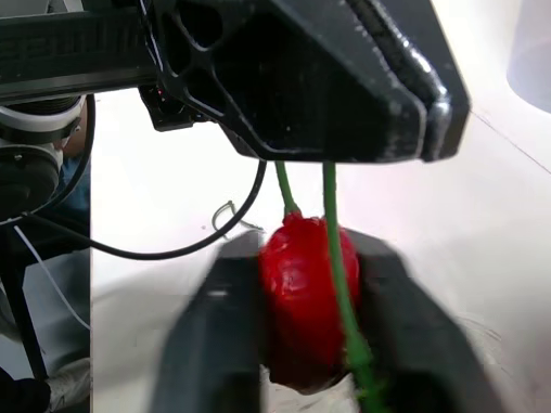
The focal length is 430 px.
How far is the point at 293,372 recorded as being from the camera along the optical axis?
73 mm

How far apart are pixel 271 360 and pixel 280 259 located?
18mm

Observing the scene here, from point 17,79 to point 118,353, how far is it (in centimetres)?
25.4

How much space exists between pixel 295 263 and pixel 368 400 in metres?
0.023

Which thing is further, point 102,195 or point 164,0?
point 102,195

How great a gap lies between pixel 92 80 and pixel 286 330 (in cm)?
8.2

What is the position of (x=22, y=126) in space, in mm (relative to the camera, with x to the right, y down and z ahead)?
(-141, -45, 231)

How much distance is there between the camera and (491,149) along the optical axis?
39.0cm

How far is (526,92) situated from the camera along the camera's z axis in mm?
424

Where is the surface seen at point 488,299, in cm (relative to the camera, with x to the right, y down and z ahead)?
(14.1, 6.2, 28.7)

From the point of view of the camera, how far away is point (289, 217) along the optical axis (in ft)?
0.266

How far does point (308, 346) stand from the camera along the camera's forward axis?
0.069 m

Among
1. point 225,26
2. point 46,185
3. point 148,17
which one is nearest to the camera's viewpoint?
point 225,26

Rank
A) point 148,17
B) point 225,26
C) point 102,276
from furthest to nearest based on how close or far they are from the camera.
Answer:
point 102,276 > point 148,17 > point 225,26

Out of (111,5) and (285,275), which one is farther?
(111,5)

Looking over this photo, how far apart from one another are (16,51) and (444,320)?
0.352 ft

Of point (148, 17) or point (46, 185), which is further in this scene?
point (46, 185)

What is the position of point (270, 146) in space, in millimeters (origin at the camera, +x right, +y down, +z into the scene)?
(-1, -9, 63)

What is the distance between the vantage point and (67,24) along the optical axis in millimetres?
101

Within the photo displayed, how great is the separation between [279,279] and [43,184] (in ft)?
0.816

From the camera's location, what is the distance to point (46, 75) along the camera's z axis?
0.103 m

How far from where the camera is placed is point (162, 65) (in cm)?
9.1

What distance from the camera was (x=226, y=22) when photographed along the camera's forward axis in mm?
61
